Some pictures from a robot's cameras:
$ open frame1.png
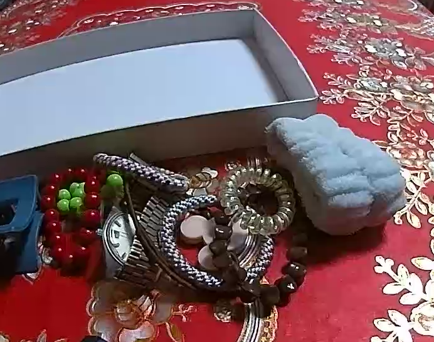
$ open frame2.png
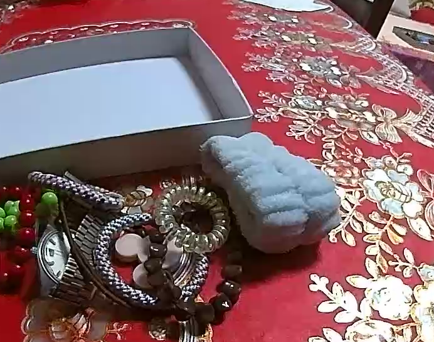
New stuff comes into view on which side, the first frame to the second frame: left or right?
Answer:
Right.
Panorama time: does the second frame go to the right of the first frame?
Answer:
Yes.
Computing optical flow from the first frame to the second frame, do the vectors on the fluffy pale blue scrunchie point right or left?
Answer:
Left.
